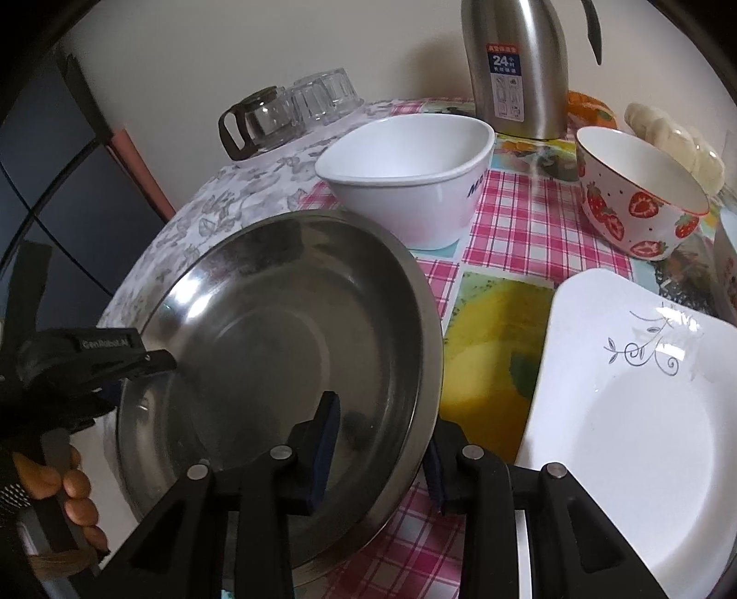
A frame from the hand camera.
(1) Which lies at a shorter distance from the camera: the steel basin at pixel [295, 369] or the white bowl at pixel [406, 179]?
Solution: white bowl
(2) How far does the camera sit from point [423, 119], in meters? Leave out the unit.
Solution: 0.177
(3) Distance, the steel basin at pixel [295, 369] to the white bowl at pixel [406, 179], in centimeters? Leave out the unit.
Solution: 11.9
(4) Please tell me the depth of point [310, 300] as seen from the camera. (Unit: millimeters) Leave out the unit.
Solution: 176
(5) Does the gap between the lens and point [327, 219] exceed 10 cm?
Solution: yes
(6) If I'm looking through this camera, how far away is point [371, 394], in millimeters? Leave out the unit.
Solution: 137
